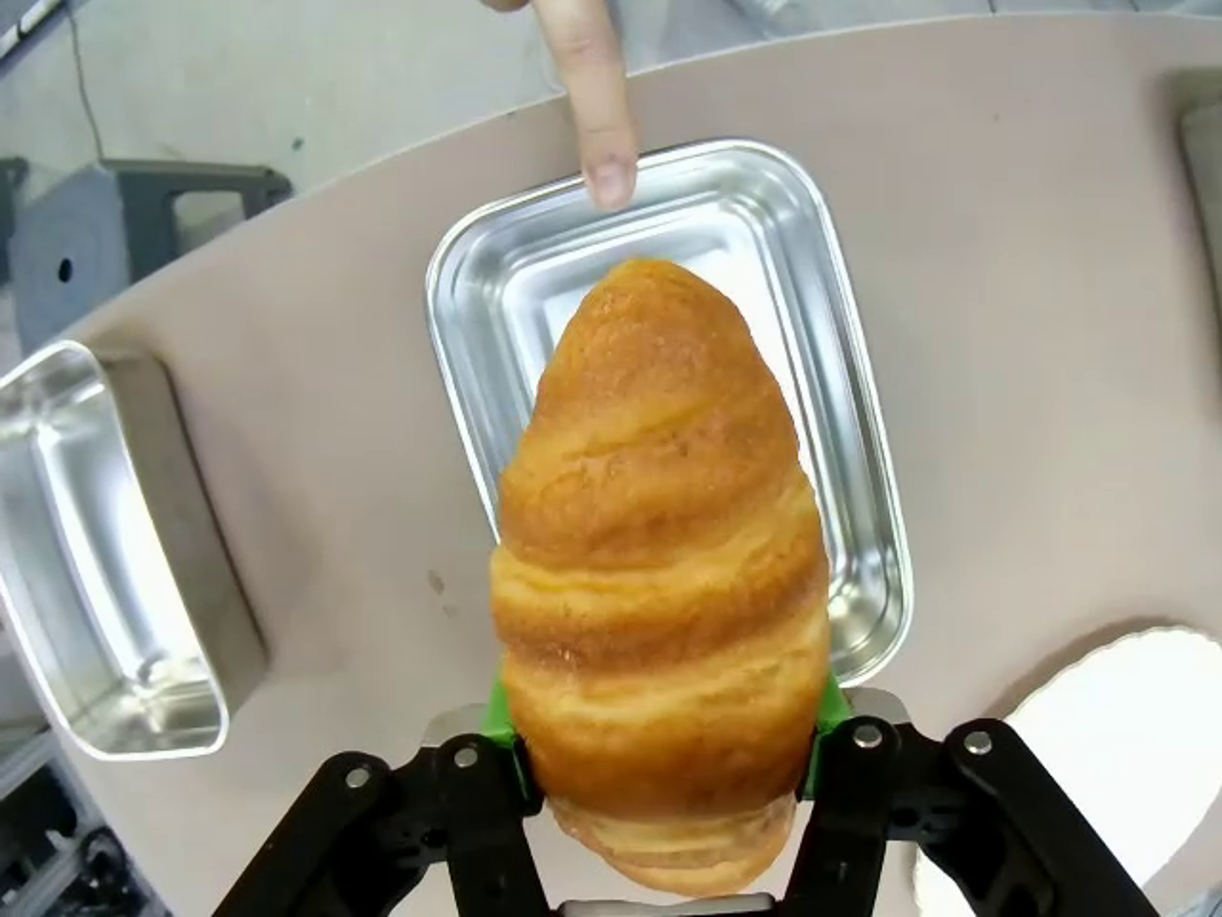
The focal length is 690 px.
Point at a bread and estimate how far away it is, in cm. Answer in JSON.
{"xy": [659, 564], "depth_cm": 10.1}
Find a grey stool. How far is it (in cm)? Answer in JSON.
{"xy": [100, 230], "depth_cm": 69.9}
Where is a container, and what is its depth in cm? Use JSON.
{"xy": [125, 606], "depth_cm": 29.9}
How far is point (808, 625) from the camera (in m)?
0.106
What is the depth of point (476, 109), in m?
1.092
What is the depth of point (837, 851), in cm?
7.8
